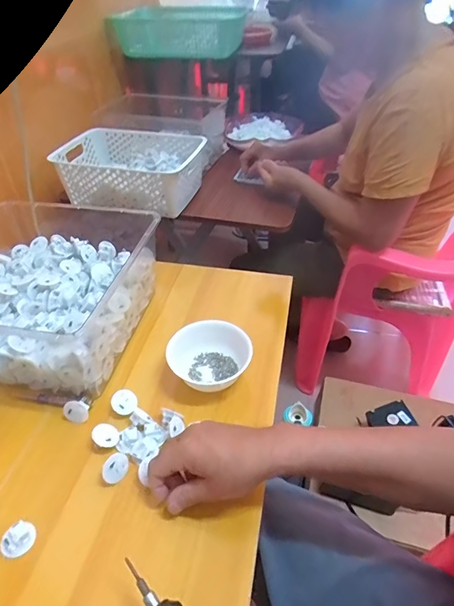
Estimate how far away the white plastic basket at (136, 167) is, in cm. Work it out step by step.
Edge pixels: (47, 159), (202, 174)
True span ≈ 36.4 cm
Span in pixels = √((202 - 47)² + (174 - 159)²) = 156 px
Focal length ≈ 390 px
Depth = focal length × true span / span in pixels = 390 × 36.4 / 156 = 91.0 cm
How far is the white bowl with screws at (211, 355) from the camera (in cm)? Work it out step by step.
Edge pixels: (165, 356), (253, 356)
True span ≈ 12.5 cm
Span in pixels = 253 - 165 = 88 px
Depth = focal length × true span / span in pixels = 390 × 12.5 / 88 = 55.4 cm
